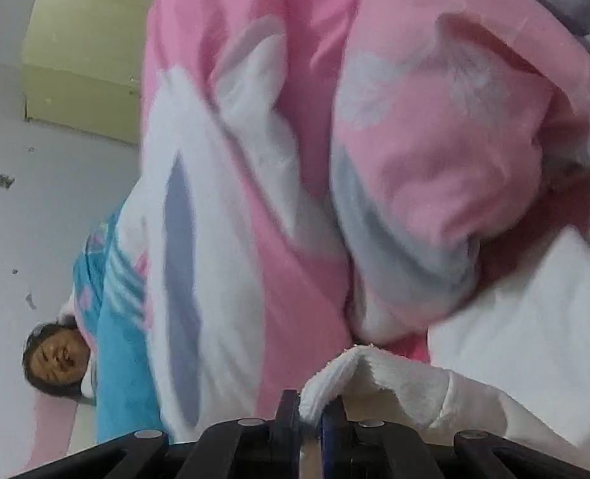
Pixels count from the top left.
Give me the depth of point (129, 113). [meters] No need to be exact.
1.85 m
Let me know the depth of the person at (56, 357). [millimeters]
1103 mm
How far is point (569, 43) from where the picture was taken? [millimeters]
180 mm
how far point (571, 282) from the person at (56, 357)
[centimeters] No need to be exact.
120 cm
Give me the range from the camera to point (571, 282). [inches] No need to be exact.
10 in
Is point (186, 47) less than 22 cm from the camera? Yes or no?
no
